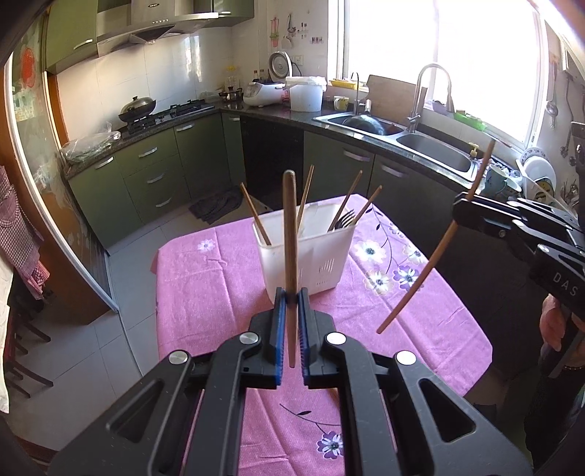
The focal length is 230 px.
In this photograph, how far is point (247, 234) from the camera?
20.92 inches

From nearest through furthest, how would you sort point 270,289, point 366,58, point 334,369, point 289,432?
point 334,369 → point 289,432 → point 270,289 → point 366,58

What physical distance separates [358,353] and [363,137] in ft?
3.066

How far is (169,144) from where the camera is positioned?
4.498 ft

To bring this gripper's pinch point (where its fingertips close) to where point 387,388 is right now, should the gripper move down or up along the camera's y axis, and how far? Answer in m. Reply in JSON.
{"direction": "down", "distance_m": 0.017}

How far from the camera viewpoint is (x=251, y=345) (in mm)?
76

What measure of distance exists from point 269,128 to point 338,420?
1.345 meters

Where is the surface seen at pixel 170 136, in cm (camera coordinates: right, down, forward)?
(-86.6, -75.1, 133.9)

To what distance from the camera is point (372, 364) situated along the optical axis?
65mm

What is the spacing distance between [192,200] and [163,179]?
35.2cm

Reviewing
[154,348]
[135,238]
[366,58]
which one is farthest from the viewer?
[135,238]

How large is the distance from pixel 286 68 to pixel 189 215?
4.604 ft

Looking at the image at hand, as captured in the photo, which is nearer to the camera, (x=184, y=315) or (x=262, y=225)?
(x=262, y=225)

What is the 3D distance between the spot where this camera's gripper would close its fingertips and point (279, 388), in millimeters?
245

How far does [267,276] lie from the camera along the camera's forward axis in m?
0.332

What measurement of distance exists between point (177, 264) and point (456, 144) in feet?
4.450

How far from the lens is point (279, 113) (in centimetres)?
115.2

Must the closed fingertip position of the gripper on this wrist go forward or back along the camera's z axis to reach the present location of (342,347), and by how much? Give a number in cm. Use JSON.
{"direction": "back", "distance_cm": 5.7}

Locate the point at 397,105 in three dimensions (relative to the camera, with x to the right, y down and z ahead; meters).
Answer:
(0.623, -0.776, 1.026)

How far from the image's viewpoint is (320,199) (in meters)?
1.210

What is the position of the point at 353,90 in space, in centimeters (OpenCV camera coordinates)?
(41.2, -97.8, 119.6)

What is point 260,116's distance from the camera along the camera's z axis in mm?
1194

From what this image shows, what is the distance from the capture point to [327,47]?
1.130 meters

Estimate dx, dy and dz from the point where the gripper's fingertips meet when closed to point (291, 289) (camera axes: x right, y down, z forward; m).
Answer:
(0.001, -0.008, -0.014)

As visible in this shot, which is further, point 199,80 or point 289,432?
point 199,80

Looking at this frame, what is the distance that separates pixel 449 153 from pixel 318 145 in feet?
2.237

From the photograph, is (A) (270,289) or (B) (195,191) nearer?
(A) (270,289)
